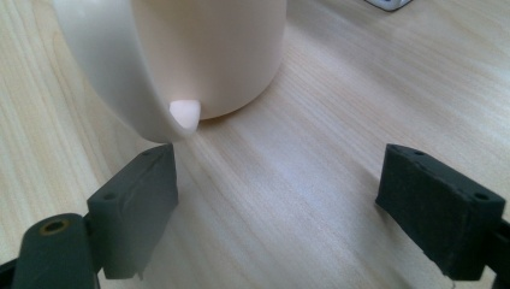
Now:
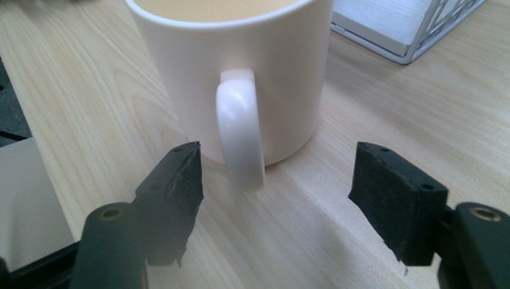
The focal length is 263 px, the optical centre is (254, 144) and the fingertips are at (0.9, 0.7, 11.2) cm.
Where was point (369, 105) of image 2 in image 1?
[345, 54]
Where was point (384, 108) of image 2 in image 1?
[362, 59]
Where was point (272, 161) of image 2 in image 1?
[217, 114]
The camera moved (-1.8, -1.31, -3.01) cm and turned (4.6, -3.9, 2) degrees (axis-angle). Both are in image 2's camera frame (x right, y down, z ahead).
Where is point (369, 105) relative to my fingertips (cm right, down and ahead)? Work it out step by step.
Same point in image 1: (345, 54)
Lens distortion: small
Corrected for the turn = (345, 54) rotated by (-4.6, 3.9, -2) degrees = (360, 72)
Disparity in y = 72 - 105 = -33 px
Pixels from centre = 72 - 144 = -72 px
Depth = (focal length × move down - pixels from centre × move ahead) / disparity = (263 × (-1.31) - (-72) × (-3.01)) / (-33) = (-344.53 - 216.72) / (-33) = -561.25 / (-33) = 17.0 cm
Right of the camera = (x - centre x) × depth / focal length = (369 - 254) × 17.0 / 263 = 7.4 cm
Down from the camera = (y - centre y) × depth / focal length = (105 - 144) × 17.0 / 263 = -2.5 cm
Offset = (right, down, depth) - fingertips = (7.4, -2.5, 17.0) - (0.9, 0.7, 11.2) = (6.5, -3.2, 5.8) cm
Between the fingers? no
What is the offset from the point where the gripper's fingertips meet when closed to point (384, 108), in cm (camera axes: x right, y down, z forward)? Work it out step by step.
Same point in image 1: (362, 59)
Lens distortion: small
Corrected for the turn = (362, 59) rotated by (-4.6, 3.9, -2) degrees = (378, 76)
Disparity in y = 76 - 108 = -32 px
Pixels from centre = 76 - 144 = -68 px
Depth = (focal length × move down - pixels from centre × move ahead) / disparity = (263 × (-1.31) - (-68) × (-3.01)) / (-32) = (-344.53 - 204.68) / (-32) = -549.21 / (-32) = 17.2 cm
Right of the camera = (x - centre x) × depth / focal length = (384 - 254) × 17.2 / 263 = 8.5 cm
Down from the camera = (y - centre y) × depth / focal length = (108 - 144) × 17.2 / 263 = -2.4 cm
Offset = (right, down, depth) - fingertips = (8.5, -2.4, 17.2) - (0.9, 0.7, 11.2) = (7.6, -3.1, 6.0) cm
Between the fingers? no
